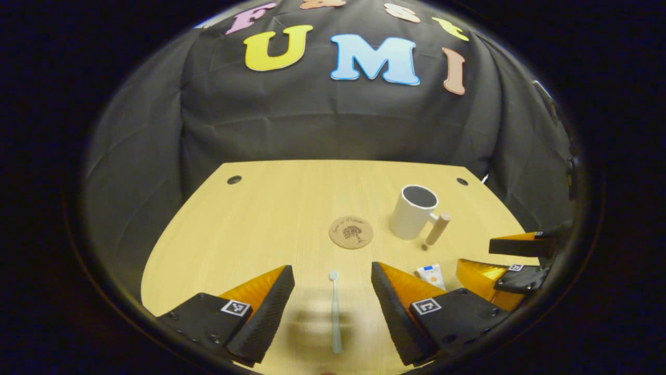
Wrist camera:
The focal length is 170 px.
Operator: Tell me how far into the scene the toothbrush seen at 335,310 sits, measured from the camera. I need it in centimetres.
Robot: 20.1 cm
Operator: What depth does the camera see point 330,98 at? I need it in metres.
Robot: 0.650 m
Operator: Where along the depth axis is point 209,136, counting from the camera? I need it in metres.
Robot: 0.716 m
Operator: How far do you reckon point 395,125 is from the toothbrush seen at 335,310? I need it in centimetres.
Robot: 83.2 cm
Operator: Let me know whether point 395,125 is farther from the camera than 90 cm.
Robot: Nope
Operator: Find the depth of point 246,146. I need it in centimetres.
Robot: 78.0 cm
